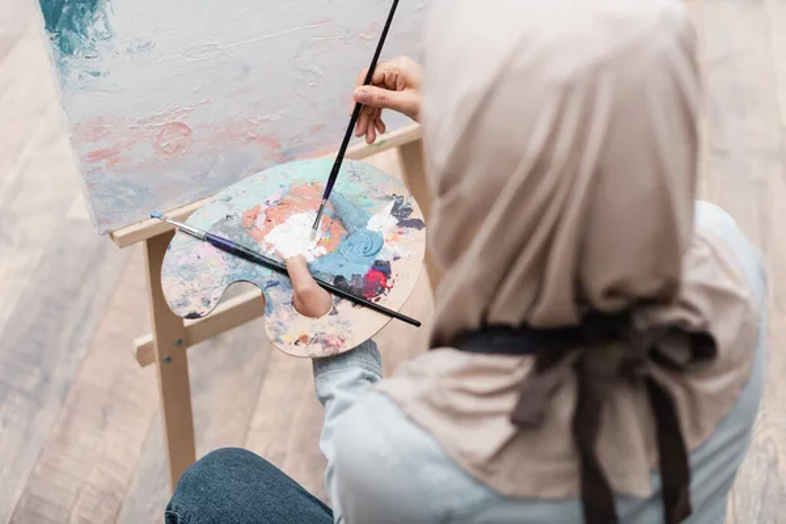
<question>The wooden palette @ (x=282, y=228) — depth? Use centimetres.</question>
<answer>131.6 centimetres.</answer>
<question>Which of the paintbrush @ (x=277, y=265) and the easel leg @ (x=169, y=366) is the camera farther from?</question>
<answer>The easel leg.</answer>
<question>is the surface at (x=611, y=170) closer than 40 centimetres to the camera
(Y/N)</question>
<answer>N.</answer>
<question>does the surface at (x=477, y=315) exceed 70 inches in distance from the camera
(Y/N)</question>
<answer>N.</answer>
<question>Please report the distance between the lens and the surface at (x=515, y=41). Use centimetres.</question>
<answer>89.7 centimetres.</answer>
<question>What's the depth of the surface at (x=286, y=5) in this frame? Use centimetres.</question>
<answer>136.9 centimetres.</answer>
